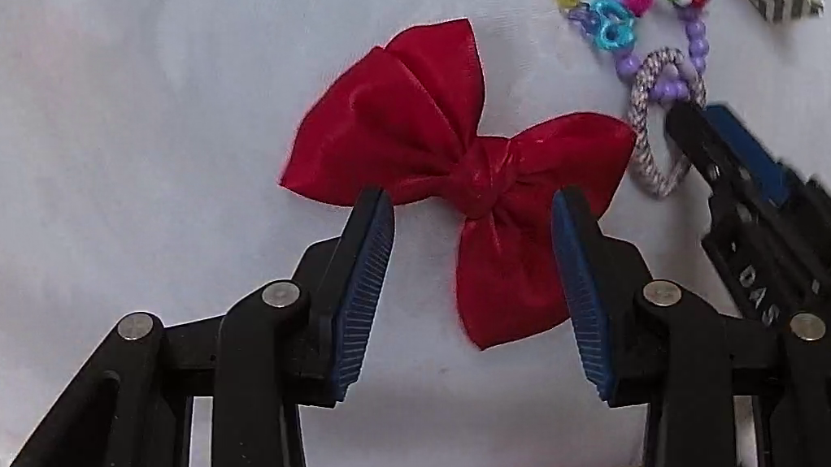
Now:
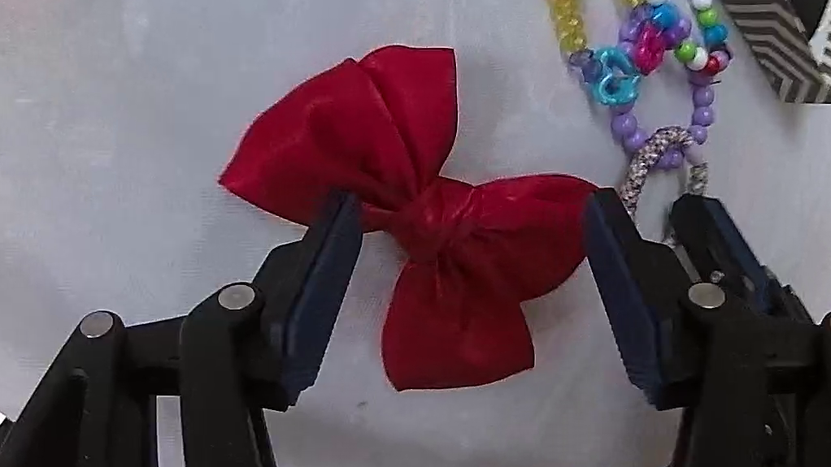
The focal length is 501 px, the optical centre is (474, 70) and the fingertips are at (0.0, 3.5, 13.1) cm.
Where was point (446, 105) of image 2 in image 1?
[471, 70]
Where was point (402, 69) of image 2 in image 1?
[426, 46]
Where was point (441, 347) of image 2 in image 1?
[510, 297]
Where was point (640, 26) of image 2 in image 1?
out of view
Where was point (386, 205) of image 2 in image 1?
[437, 172]
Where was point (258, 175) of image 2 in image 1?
[318, 170]
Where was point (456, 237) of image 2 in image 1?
[504, 187]
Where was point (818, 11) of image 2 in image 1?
out of view
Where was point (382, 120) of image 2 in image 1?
[419, 95]
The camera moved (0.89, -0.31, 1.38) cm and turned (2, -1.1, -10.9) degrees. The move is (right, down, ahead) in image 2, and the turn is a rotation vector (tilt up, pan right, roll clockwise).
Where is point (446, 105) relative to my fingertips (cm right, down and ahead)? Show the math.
Match in image 1: (471, 70)
Lens distortion: small
Without the rotation = (471, 70) rotated by (-2, 1.1, 10.9) degrees = (479, 88)
Shift in x = 479 − 446 = 33 px
Pixels from centre = 479 − 474 = 5 px
Depth = (focal length × move right − pixels from centre × move ahead) ÷ shift = (501 × 0.89 − 5 × 1.38) ÷ 33 = (445.89 − 6.9) ÷ 33 = 438.99 ÷ 33 = 13.3 cm
Right of the camera = (x − centre x) × depth ÷ focal length = (446 − 474) × 13.3 ÷ 501 = -0.7 cm
Down from the camera = (y − centre y) × depth ÷ focal length = (105 − 70) × 13.3 ÷ 501 = 0.9 cm
From the fingertips = (right, down, depth) − fingertips = (-0.7, 0.9, 13.3) − (0.0, 3.5, 13.1) = (-0.7, -2.6, 0.2) cm
If I closed now, would that point be between the fingertips? no
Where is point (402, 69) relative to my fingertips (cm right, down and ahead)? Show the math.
Match in image 1: (426, 46)
Lens distortion: small
Without the rotation = (426, 46) rotated by (-2, 1.1, 10.9) degrees = (439, 56)
Shift in x = 439 − 402 = 37 px
Pixels from centre = 439 − 474 = -35 px
Depth = (focal length × move right − pixels from centre × move ahead) ÷ shift = (501 × 0.89 − (-35) × 1.38) ÷ 37 = (445.89 − (-48.3)) ÷ 37 = 494.19 ÷ 37 = 13.4 cm
Right of the camera = (x − centre x) × depth ÷ focal length = (402 − 474) × 13.4 ÷ 501 = -1.9 cm
Down from the camera = (y − centre y) × depth ÷ focal length = (69 − 70) × 13.4 ÷ 501 = 0.0 cm
From the fingertips = (right, down, depth) − fingertips = (-1.9, 0.0, 13.4) − (0.0, 3.5, 13.1) = (-1.9, -3.5, 0.3) cm
If I closed now, would that point be between the fingertips? no
